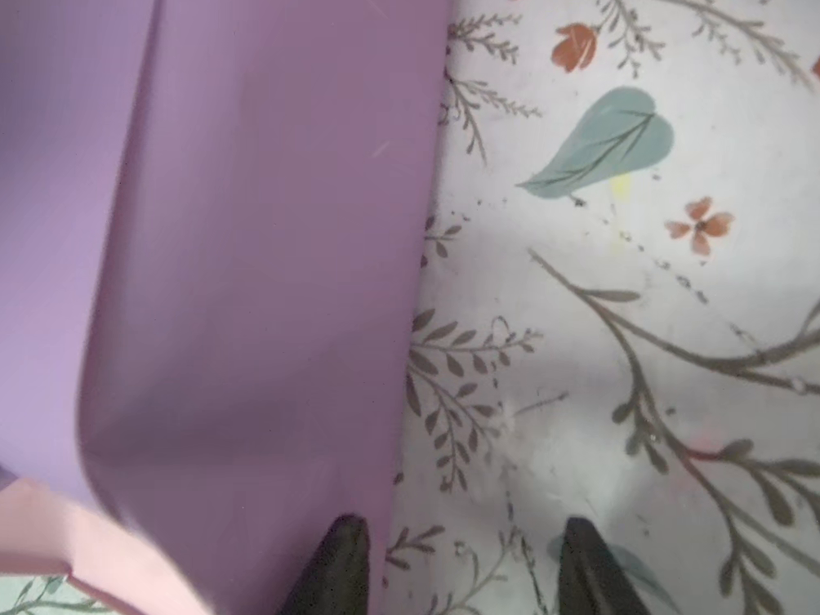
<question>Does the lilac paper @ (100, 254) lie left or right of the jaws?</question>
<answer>left</answer>
